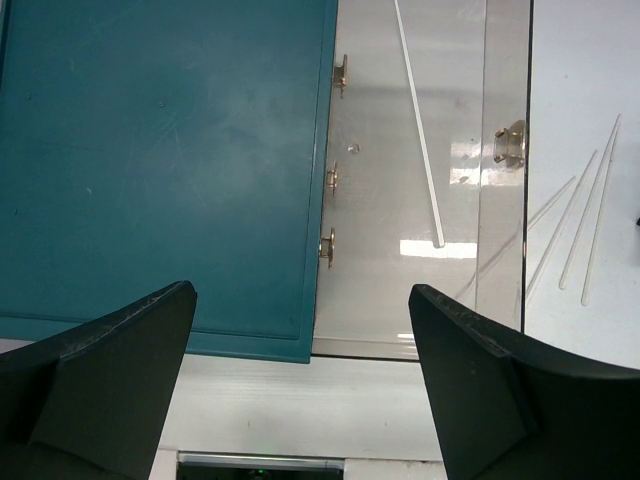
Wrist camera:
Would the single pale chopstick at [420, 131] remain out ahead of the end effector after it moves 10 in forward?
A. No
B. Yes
B
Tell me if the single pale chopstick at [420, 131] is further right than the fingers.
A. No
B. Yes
B
